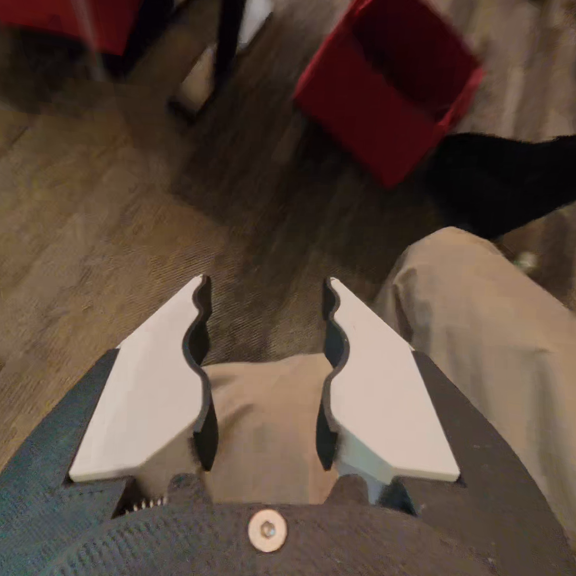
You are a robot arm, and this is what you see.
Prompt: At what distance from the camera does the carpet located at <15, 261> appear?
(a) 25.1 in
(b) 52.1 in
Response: a

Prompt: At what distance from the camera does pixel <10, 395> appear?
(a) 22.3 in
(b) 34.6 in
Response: a

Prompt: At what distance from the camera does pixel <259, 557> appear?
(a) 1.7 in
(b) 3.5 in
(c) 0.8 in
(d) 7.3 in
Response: a

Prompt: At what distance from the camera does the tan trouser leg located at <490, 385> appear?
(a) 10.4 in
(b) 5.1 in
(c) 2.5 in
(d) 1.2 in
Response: a

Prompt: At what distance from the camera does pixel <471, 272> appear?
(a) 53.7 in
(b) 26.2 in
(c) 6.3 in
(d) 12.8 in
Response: d

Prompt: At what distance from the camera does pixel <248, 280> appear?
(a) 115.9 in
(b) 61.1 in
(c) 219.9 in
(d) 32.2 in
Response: d

